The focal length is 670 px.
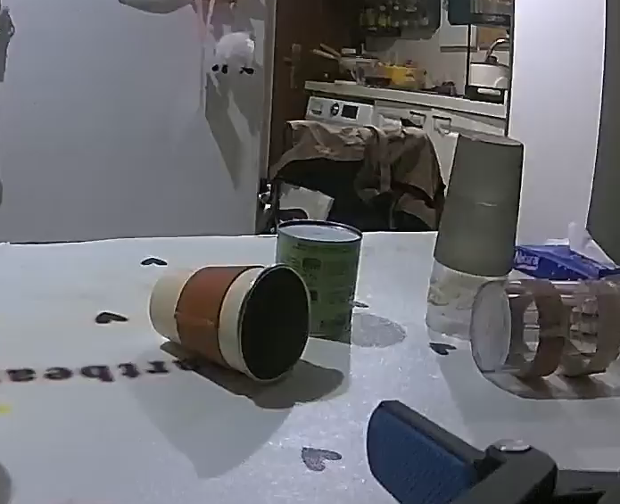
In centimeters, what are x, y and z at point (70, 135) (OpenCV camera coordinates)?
(-47.7, -23.9, 127.0)

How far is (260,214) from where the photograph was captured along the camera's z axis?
5.003 ft

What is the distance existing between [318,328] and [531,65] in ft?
6.03

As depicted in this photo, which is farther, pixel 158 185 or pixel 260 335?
pixel 158 185

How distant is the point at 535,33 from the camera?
80.51 inches

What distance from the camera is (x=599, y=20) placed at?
177.6 cm

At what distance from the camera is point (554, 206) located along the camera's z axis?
2037 millimetres

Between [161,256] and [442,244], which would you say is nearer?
[442,244]

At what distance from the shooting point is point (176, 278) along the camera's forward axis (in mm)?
487

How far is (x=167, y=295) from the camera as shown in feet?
1.57

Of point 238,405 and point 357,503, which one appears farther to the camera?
point 238,405

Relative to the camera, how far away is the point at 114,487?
1.043ft

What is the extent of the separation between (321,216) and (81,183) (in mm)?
528

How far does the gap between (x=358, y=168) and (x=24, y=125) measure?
29.27 inches

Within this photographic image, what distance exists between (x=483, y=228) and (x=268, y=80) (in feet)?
3.19

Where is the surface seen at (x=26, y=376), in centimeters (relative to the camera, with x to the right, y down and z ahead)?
(-19.0, 8.7, 41.8)

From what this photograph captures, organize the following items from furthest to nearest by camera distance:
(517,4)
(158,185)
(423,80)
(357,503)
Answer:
1. (423,80)
2. (517,4)
3. (158,185)
4. (357,503)

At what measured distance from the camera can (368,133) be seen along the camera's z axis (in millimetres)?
1542

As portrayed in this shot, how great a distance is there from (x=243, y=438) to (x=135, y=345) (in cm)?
15.0

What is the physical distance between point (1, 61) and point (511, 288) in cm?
109.0

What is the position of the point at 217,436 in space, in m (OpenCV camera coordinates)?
(-0.052, 0.110, 0.383)

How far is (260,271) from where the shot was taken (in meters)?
0.44

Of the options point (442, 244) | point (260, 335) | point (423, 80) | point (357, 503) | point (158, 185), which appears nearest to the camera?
point (357, 503)
